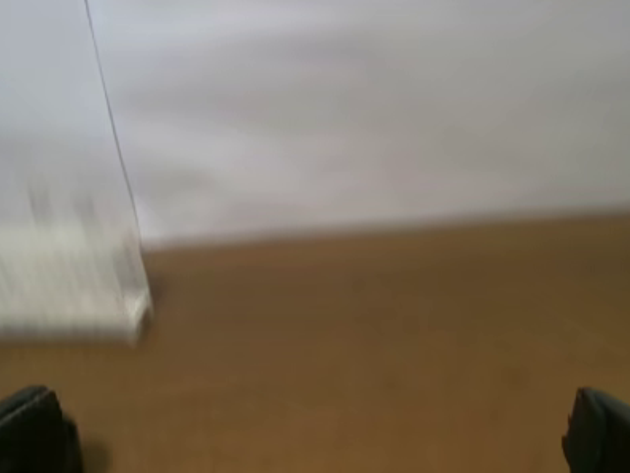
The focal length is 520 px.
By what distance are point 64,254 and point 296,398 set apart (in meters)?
0.23

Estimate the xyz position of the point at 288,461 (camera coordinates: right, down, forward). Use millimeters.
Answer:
(-17, 145, 328)

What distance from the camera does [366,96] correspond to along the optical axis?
0.56 meters

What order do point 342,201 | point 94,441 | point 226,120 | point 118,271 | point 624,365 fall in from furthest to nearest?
point 342,201 → point 226,120 → point 118,271 → point 624,365 → point 94,441

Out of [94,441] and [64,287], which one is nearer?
[94,441]

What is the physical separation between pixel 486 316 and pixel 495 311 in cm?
1.3

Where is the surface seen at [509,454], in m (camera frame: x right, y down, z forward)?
(0.123, 0.137, 0.319)

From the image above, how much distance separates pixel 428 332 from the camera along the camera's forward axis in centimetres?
44.1

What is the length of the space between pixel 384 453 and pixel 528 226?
1.239 feet

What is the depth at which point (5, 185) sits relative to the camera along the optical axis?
59.3cm

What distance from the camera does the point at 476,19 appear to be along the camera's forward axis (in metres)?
0.53

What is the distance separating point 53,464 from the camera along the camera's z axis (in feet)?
0.29

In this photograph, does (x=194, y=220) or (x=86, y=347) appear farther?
(x=194, y=220)

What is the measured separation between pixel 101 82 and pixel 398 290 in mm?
374

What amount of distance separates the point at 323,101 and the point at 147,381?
0.33 m

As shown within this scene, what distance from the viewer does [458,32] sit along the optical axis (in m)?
0.54

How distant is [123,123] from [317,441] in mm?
402

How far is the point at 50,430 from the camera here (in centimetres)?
8.8

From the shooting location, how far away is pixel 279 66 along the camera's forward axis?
0.55 m

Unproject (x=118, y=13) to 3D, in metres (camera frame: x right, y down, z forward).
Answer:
(-0.194, -0.220, 0.521)

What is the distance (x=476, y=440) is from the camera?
0.33 m

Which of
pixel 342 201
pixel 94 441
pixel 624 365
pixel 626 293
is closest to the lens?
pixel 94 441

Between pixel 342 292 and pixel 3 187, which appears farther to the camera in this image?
pixel 3 187
